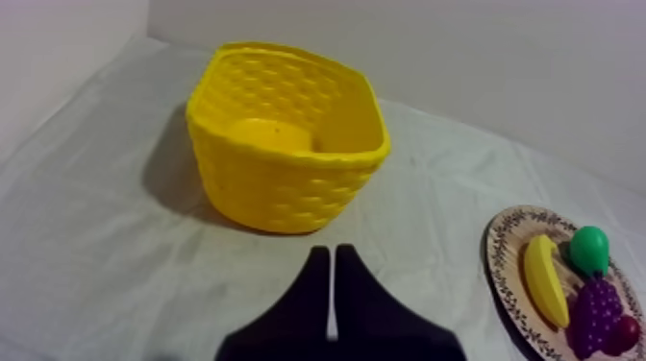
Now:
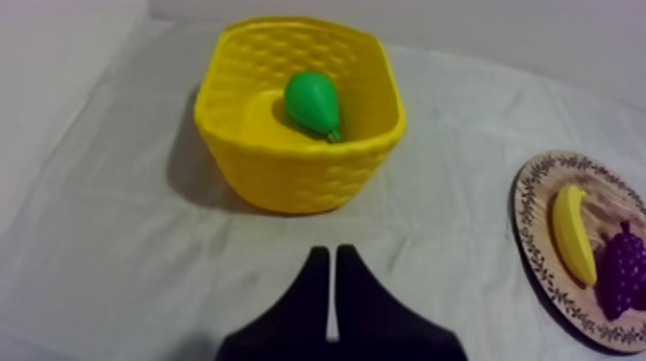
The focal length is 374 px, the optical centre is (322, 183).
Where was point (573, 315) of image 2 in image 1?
[547, 354]
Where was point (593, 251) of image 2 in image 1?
[565, 297]
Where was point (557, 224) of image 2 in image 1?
[528, 269]
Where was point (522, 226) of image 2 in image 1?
[494, 268]
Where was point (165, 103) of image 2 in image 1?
[150, 113]
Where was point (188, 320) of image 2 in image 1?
[146, 320]
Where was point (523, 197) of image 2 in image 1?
[495, 243]
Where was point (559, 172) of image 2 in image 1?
[529, 225]
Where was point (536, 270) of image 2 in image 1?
[509, 309]
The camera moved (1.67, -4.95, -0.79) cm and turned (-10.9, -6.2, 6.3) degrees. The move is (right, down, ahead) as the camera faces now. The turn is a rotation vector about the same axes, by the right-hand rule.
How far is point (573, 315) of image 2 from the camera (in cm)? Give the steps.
In image 1: (547, 354)
Lens distortion: too large to triangulate
Depth: about 32.0 cm
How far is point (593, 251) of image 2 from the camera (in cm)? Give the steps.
In image 1: (565, 297)
Lens distortion: too large to triangulate
Depth: about 39.0 cm
